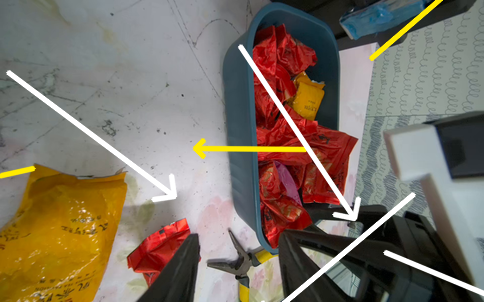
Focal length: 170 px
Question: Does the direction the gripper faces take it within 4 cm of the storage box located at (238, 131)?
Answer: Yes.

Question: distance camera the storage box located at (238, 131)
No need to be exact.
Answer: 18 cm.

